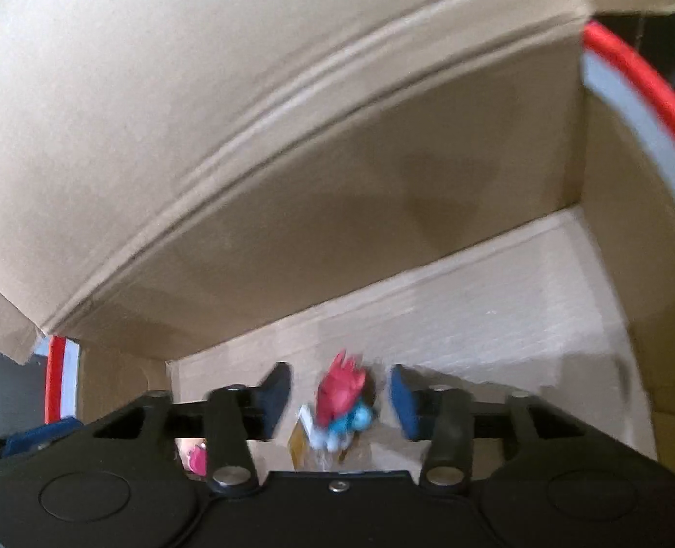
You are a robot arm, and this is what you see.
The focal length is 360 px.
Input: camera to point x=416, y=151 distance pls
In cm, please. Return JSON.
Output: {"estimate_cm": 11.0}
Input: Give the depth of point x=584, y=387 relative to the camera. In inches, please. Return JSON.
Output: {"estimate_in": 5.1}
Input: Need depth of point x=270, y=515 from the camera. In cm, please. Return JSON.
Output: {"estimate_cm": 4.6}
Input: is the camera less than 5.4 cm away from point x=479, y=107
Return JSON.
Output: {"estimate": false}
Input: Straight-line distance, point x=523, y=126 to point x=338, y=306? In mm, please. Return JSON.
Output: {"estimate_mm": 138}
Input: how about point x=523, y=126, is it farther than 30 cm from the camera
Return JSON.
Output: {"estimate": false}
